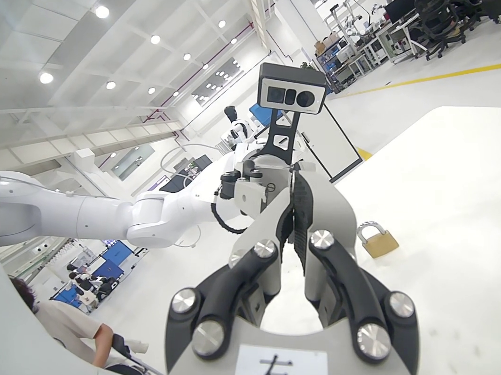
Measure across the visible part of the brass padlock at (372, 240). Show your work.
Actual size ~ 4.2 cm
Endpoints: (364, 247), (387, 230)
Apparent size = sqrt((387 - 364)**2 + (247 - 230)**2) = 29 px
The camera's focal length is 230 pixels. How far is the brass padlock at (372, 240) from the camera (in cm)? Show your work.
Distance = focal length * actual size / apparent size = 230 * 4.2 / 29 = 33.3 cm
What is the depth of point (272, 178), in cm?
20.9
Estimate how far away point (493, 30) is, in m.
2.204
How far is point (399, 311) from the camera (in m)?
0.067
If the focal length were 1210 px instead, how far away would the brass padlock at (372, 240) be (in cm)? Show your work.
Distance = focal length * actual size / apparent size = 1210 * 4.2 / 29 = 175.2 cm
